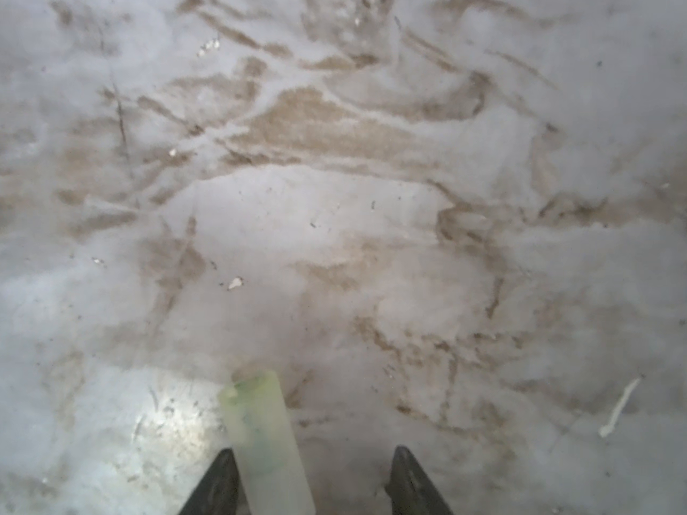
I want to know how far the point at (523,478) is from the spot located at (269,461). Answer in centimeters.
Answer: 7.0
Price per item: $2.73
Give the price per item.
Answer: The price per item is $2.73.
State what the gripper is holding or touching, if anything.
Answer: A pale yellow-green translucent cylindrical object is between or close to the gripper's fingers, but it isn't clear whether they are touching it.
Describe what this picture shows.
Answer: A pale yellow-green translucent cylindrical object lies near two dark gripper fingertips at the bottom of the view, against a greyish-white surface with brown smudges and small pale specks.
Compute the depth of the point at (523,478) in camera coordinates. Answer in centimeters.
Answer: 10.2
